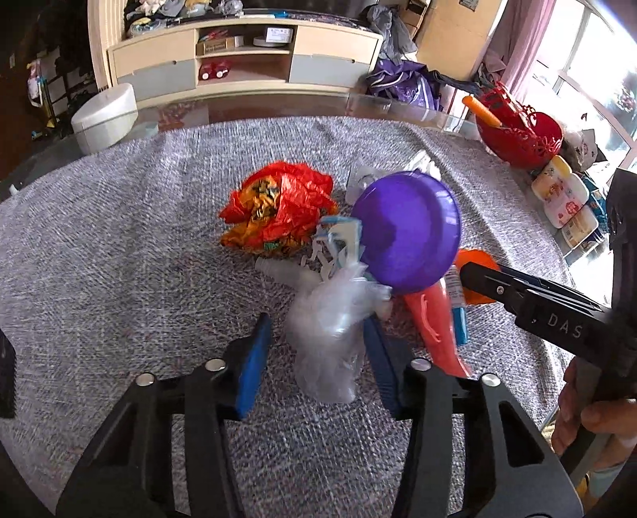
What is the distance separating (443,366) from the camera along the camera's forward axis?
4.58 inches

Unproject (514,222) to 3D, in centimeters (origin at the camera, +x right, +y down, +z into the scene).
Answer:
(25.7, -4.6, 24.6)

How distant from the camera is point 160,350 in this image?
10.8 cm

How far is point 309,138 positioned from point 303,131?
14 mm

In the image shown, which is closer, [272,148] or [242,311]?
[242,311]

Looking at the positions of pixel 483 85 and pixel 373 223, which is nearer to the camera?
pixel 373 223

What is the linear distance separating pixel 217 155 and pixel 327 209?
0.128 m

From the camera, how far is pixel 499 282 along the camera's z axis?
0.125m

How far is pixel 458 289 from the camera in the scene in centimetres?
14.7

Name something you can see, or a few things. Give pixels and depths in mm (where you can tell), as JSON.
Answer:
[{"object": "pink-red wrapper", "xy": [436, 323], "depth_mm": 123}, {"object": "grey cloth table", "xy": [119, 247], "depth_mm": 134}, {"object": "white round container", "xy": [105, 116]}, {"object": "TV cabinet", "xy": [243, 68], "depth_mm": 1113}, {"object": "clear plastic bag", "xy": [330, 331]}, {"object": "red lattice basket", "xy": [521, 128]}]

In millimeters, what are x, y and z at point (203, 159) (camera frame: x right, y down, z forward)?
(-106, -89, 194)

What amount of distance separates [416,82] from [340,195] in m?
1.502

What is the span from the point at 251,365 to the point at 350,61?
1.500 m

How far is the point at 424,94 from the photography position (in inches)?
45.82

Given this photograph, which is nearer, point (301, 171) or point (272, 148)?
point (301, 171)

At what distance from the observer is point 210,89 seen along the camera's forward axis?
992mm

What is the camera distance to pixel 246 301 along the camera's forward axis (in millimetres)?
136

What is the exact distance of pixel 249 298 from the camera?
5.42 inches
